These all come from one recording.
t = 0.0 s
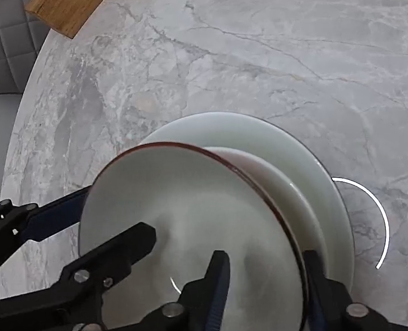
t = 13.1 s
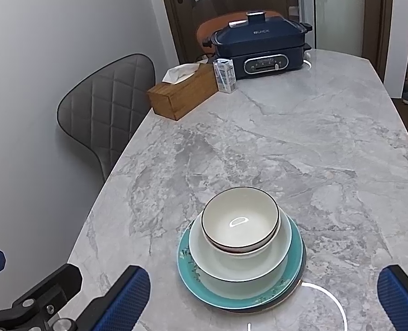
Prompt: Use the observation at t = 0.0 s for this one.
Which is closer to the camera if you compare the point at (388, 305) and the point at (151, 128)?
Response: the point at (388, 305)

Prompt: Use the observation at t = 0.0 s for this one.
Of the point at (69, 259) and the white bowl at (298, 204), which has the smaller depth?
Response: the white bowl at (298, 204)

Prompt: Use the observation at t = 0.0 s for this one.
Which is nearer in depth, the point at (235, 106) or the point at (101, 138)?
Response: the point at (235, 106)

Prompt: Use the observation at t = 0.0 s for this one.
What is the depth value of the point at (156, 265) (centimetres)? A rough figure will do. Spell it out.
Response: sixteen centimetres

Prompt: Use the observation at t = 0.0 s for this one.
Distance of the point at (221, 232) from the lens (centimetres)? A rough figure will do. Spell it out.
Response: fifteen centimetres

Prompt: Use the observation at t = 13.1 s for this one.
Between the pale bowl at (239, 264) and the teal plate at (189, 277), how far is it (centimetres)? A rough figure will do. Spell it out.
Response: ten centimetres

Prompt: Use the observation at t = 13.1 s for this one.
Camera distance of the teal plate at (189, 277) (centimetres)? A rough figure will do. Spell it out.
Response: forty-four centimetres

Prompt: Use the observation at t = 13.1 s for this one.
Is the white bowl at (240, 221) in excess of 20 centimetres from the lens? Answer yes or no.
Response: yes

